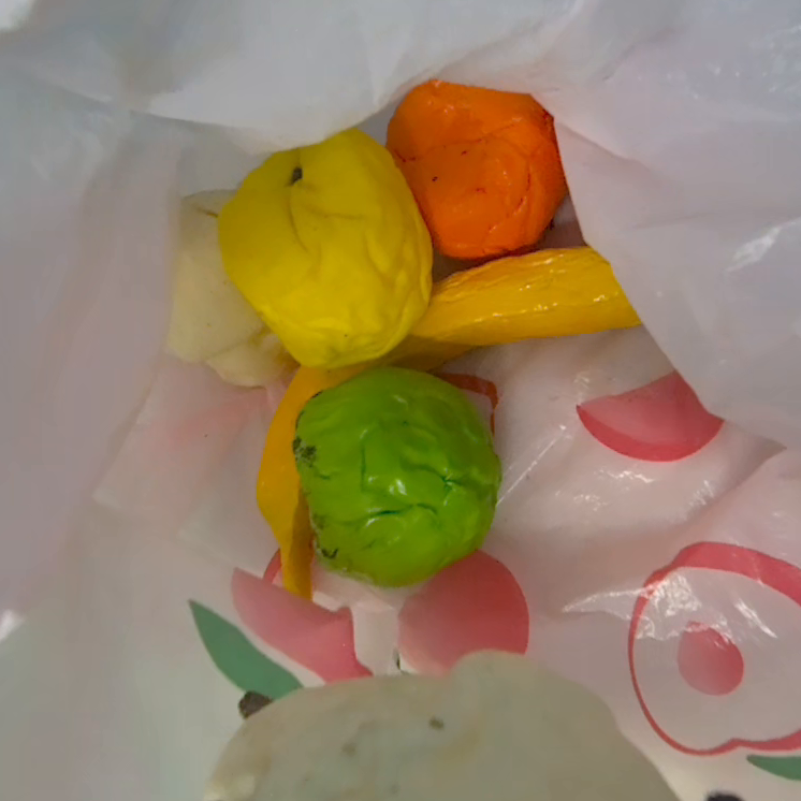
**Question:** Is the green fruit @ column 396, row 459 too wide to fit between gripper fingers that open to 10cm? Yes or no?
**Answer:** no

**Question:** In the camera's frame, what displacement brings the orange fruit @ column 468, row 141 to where the yellow fruit @ column 325, row 239 is? Give left/right, up/down and forward/back.
**Answer:** 4.3cm to the left / 3.6cm down / 2.4cm back

**Question:** Which is it in the photo: is the yellow fruit @ column 325, row 239 up or down from the green fruit @ column 396, row 459?
**Answer:** up

